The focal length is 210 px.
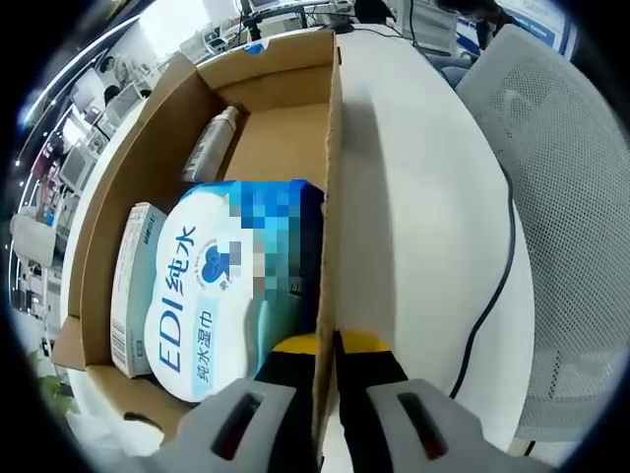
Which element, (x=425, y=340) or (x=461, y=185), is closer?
(x=425, y=340)

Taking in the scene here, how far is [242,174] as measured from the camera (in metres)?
0.172

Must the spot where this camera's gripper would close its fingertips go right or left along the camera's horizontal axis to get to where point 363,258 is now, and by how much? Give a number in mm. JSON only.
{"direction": "right", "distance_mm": 27}

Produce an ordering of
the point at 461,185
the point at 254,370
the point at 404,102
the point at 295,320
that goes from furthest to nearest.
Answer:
1. the point at 404,102
2. the point at 461,185
3. the point at 295,320
4. the point at 254,370

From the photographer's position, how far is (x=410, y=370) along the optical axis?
0.106 metres

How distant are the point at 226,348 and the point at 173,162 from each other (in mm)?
164

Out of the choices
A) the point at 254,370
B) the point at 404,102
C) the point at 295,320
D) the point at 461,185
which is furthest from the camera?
the point at 404,102

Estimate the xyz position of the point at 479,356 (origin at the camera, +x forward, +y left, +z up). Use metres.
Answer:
(0.100, -0.109, -0.083)

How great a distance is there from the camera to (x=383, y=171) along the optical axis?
0.157m

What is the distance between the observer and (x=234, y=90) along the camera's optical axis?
0.168 metres

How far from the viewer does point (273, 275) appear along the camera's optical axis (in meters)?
0.085

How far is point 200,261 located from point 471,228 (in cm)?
17.8

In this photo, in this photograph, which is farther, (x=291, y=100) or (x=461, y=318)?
(x=291, y=100)

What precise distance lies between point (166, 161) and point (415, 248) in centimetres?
21.3

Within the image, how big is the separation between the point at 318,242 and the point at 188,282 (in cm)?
7.1

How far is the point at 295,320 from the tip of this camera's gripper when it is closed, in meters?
0.032

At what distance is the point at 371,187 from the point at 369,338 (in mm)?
109

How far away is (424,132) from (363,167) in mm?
81

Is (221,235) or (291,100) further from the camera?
(291,100)

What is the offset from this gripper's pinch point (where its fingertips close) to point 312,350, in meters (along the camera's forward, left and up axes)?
(-0.044, 0.004, 0.003)

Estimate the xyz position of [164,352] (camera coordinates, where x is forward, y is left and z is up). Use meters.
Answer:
(0.069, 0.082, -0.057)

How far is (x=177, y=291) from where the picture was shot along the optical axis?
0.080 meters

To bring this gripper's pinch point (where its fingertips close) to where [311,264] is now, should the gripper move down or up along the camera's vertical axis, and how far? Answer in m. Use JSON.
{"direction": "up", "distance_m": 0.038}

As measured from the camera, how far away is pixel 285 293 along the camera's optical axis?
91mm

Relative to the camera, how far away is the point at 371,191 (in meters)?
0.152

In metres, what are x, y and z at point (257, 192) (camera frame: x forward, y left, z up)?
(0.100, 0.035, 0.024)

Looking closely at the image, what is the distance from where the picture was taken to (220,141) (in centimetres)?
17.0
